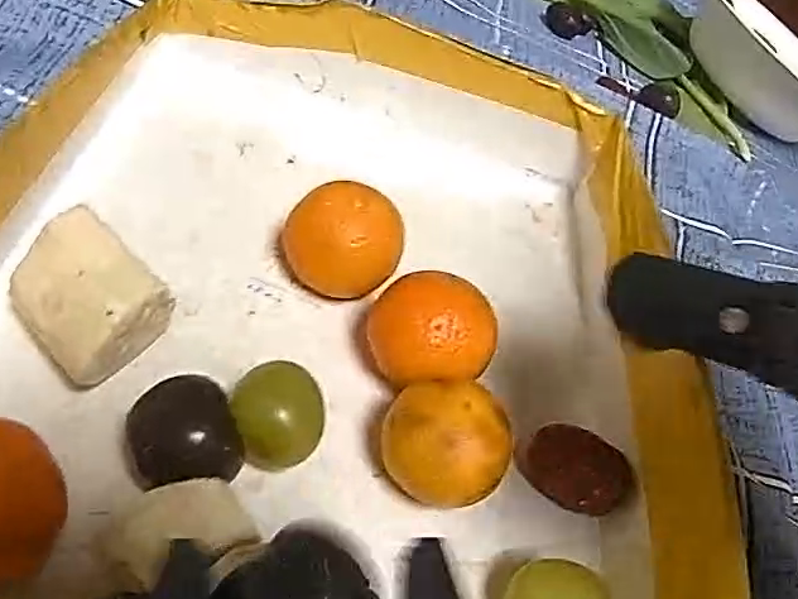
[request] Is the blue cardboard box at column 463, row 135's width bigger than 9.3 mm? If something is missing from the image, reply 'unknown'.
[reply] unknown
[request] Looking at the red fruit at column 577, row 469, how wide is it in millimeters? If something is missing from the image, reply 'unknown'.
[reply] 21
